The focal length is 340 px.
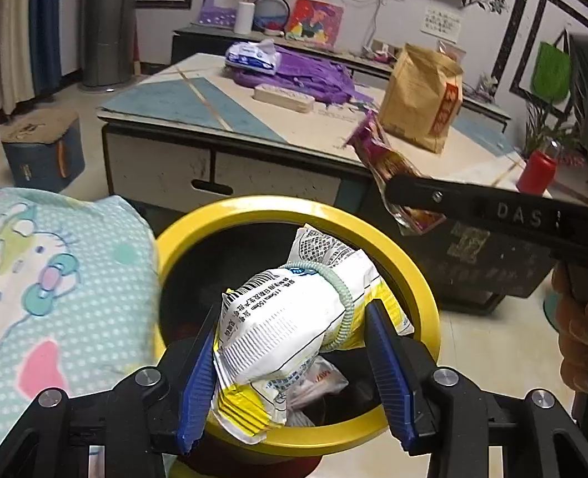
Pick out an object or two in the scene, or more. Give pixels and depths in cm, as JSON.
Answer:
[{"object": "small blue stool", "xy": [44, 147], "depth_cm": 91.5}, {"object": "yellow-rimmed trash bin", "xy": [421, 289], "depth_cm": 31.8}, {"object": "cartoon-print blanket", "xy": [71, 278], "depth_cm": 17.6}]

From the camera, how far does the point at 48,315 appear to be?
153mm

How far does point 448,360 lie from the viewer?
2.811ft

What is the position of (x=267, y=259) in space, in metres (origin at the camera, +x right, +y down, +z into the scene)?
(-0.031, 0.024, 0.408)

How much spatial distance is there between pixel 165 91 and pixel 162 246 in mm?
696

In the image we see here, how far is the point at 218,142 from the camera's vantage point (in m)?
0.704

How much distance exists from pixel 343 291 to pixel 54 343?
151mm

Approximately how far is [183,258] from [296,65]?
0.891m

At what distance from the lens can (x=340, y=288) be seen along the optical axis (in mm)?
118

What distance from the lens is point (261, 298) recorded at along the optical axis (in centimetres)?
10.9

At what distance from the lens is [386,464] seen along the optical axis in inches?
24.08

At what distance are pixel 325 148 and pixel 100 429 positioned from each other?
2.292 ft

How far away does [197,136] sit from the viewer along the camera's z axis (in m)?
0.698

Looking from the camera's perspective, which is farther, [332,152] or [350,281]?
[332,152]

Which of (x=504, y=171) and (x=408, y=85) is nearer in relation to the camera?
(x=408, y=85)

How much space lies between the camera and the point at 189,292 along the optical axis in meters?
0.357

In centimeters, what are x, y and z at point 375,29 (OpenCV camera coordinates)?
(50.1, -128.3, 177.9)

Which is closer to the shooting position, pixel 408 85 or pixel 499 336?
pixel 408 85
